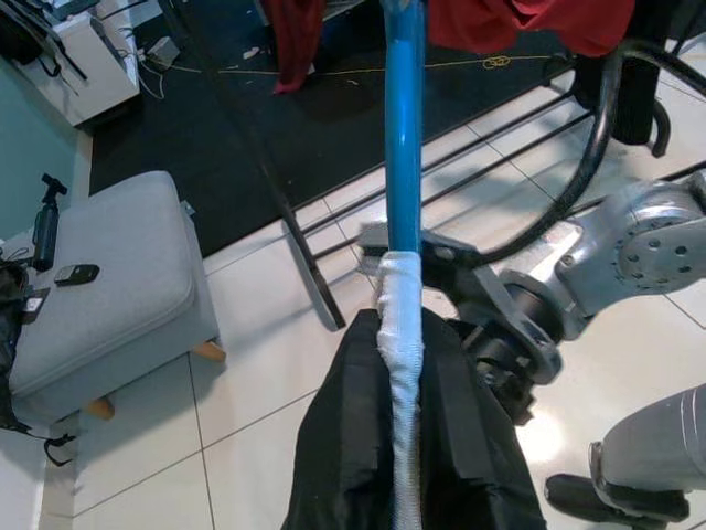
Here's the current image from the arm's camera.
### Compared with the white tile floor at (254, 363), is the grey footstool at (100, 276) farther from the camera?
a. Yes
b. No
b

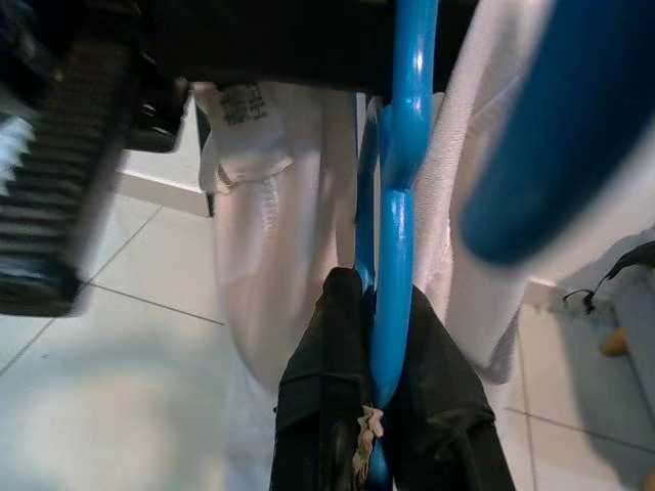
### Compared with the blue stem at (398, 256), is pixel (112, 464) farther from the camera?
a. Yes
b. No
a

